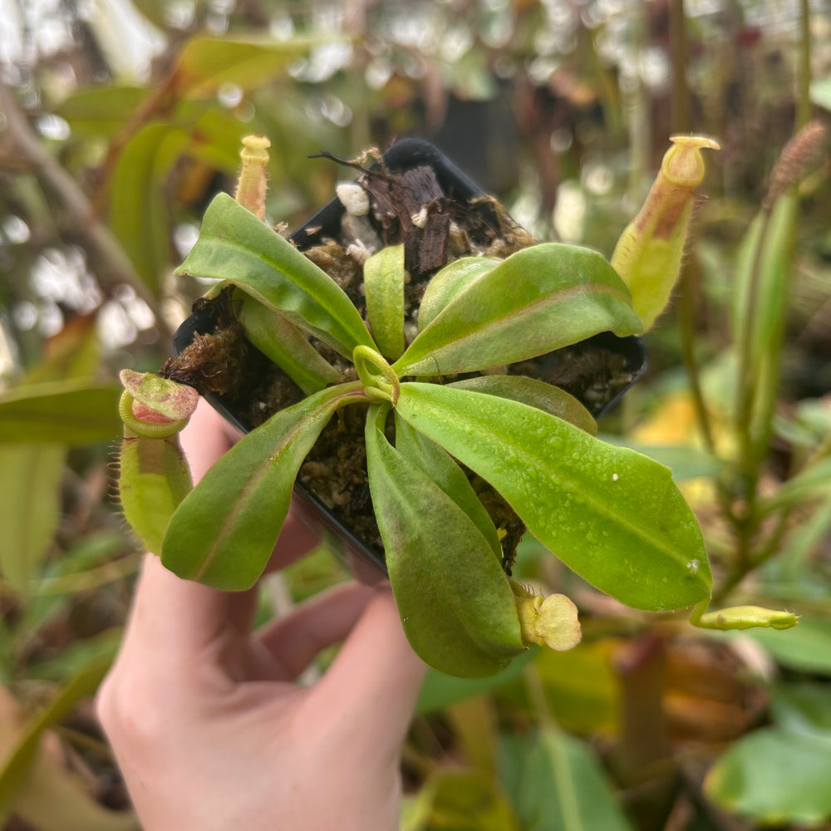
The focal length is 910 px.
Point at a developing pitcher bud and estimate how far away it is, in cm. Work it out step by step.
Pixel: (661, 228)
Endpoints: (643, 330), (691, 135)
Apparent size = sqrt((691 - 643)^2 + (330 - 135)^2) = 201 px
Physical size: about 4.9 cm
Distance = focal length * physical size / apparent size = 910 * 4.9 / 201 = 22.2 cm
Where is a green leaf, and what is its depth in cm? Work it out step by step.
Pixel: (573, 493)
Endpoints: (409, 383), (710, 585)
Apparent size = sqrt((710 - 409)^2 + (585 - 383)^2) = 362 px
Physical size: about 7.5 cm
Distance = focal length * physical size / apparent size = 910 * 7.5 / 362 = 18.9 cm
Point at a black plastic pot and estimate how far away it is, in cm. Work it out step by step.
Pixel: (543, 365)
Endpoints: (243, 431), (639, 338)
Apparent size = sqrt((639 - 243)^2 + (431 - 338)^2) = 407 px
Physical size: about 10.7 cm
Distance = focal length * physical size / apparent size = 910 * 10.7 / 407 = 23.9 cm
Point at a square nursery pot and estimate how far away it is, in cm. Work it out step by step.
Pixel: (430, 242)
Endpoints: (297, 508), (486, 195)
Apparent size = sqrt((486 - 297)^2 + (508 - 195)^2) = 366 px
Physical size: about 9.6 cm
Distance = focal length * physical size / apparent size = 910 * 9.6 / 366 = 23.9 cm
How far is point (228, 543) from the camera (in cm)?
19.8
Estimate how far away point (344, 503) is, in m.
0.226
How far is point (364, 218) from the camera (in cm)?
24.6
